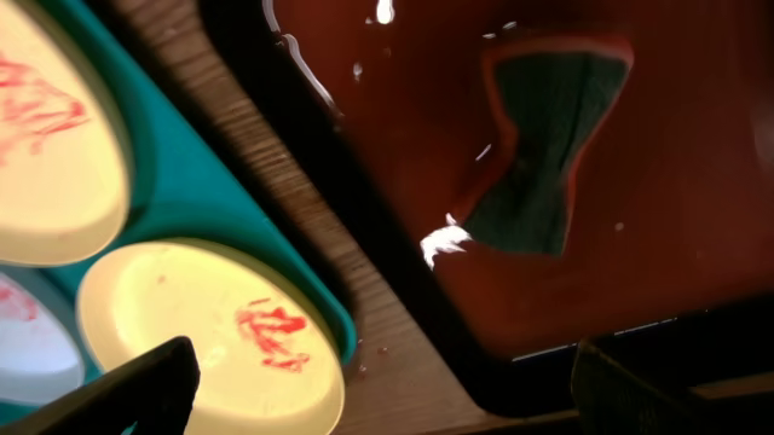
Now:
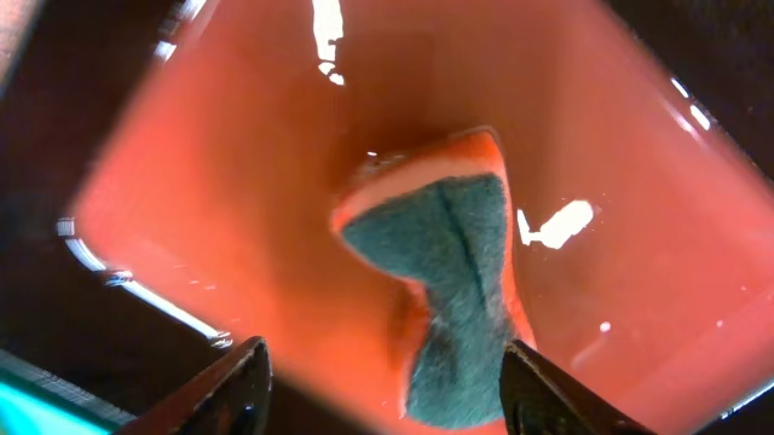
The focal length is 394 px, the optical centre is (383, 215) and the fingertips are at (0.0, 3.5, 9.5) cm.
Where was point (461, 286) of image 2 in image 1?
[560, 139]
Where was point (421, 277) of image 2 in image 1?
[534, 120]
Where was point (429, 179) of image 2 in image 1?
[575, 49]
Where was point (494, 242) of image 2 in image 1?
[595, 116]
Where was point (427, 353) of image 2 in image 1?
[499, 187]
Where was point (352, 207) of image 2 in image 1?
[508, 51]
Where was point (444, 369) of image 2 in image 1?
[506, 201]
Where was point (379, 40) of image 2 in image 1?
out of view
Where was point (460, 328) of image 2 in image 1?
[543, 171]
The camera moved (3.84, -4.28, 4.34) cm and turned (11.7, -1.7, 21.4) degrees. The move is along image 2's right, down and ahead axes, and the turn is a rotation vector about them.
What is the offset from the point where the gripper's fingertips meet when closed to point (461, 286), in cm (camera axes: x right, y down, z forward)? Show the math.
Same point in image 1: (560, 139)
Lens distortion: small
Corrected for the turn = (560, 139) rotated by (-11.7, 1.7, -21.4) degrees = (543, 158)
Shift in y = 158 − 286 = -128 px
Pixels from centre = 158 − 215 = -57 px
Depth = (focal length × move down − pixels from centre × move ahead) ÷ shift = (394 × (-4.28) − (-57) × 4.34) ÷ (-128) = (-1686.32 − (-247.38)) ÷ (-128) = -1438.94 ÷ (-128) = 11.2 cm
Right of the camera = (x − centre x) × depth ÷ focal length = (461 − 383) × 11.2 ÷ 394 = 2.2 cm
Down from the camera = (y − centre y) × depth ÷ focal length = (286 − 215) × 11.2 ÷ 394 = 2.0 cm
From the fingertips = (right, down, depth) − fingertips = (2.2, 2.0, 11.2) − (0.0, 3.5, 9.5) = (2.2, -1.5, 1.7) cm
Between the fingers? no
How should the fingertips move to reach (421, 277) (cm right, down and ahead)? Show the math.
Same point in image 1: (534, 120)
Lens distortion: small
Corrected for the turn = (534, 120) rotated by (-11.7, 1.7, -21.4) degrees = (512, 151)
Shift in y = 151 − 277 = -126 px
Pixels from centre = 151 − 215 = -64 px
Depth = (focal length × move down − pixels from centre × move ahead) ÷ shift = (394 × (-4.28) − (-64) × 4.34) ÷ (-126) = (-1686.32 − (-277.76)) ÷ (-126) = -1408.56 ÷ (-126) = 11.2 cm
Right of the camera = (x − centre x) × depth ÷ focal length = (421 − 383) × 11.2 ÷ 394 = 1.1 cm
Down from the camera = (y − centre y) × depth ÷ focal length = (277 − 215) × 11.2 ÷ 394 = 1.8 cm
From the fingertips = (right, down, depth) − fingertips = (1.1, 1.8, 11.2) − (0.0, 3.5, 9.5) = (1.1, -1.7, 1.7) cm
Between the fingers? no
